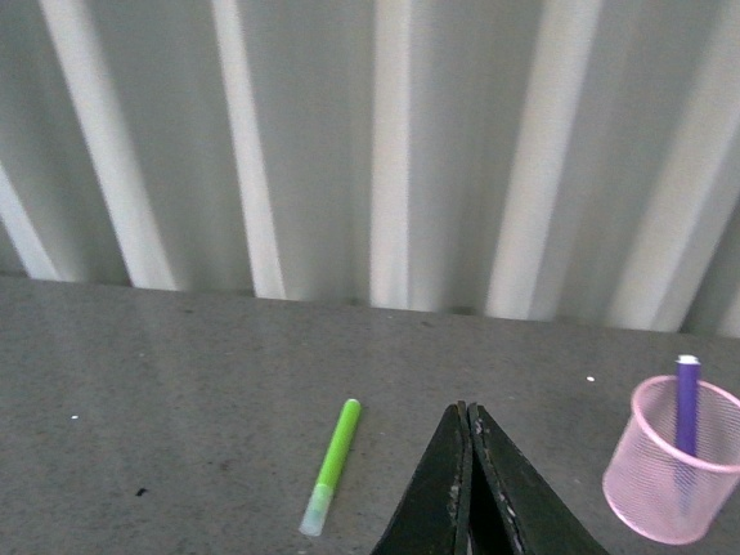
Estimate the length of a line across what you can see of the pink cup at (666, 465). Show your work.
Physical size ≈ 12.5 cm
Edge pixels: (622, 519), (726, 393)
Apparent size = √((726 − 622)² + (519 − 393)²) = 163 px
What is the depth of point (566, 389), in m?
0.53
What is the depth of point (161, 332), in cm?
57.2
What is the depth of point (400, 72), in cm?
46.2
